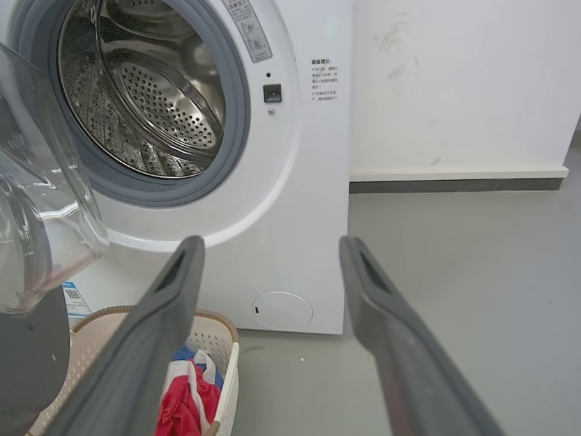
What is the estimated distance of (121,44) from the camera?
2.516ft

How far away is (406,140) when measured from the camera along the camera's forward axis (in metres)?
1.05

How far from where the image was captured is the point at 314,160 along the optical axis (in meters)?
0.47

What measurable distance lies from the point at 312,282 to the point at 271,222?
141 mm

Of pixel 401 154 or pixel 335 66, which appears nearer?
pixel 335 66

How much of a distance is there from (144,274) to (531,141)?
1.10 metres

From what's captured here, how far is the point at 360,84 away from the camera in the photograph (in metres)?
0.98

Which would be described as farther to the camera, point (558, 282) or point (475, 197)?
point (475, 197)

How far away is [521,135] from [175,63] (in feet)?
3.15

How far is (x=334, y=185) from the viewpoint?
0.48 metres

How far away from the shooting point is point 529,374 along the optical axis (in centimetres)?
61.6

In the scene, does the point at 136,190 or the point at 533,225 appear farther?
the point at 533,225

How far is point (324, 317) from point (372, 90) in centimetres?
65.7

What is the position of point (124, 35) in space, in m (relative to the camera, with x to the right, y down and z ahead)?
(-0.377, -0.414, 0.756)

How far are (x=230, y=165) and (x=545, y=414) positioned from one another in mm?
636

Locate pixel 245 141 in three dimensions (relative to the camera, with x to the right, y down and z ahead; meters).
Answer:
(-0.064, -0.108, 0.484)

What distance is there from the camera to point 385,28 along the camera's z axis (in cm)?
89.8

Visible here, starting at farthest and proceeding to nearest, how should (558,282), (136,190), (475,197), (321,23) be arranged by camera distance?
(475,197), (558,282), (136,190), (321,23)

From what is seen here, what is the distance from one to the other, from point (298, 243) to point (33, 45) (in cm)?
46.5

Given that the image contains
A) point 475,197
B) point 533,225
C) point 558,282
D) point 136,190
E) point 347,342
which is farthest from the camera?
point 475,197

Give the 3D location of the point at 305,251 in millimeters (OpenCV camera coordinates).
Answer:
(23, 53, 557)

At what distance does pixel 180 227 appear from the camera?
56.9 centimetres

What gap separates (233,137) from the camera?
0.48m
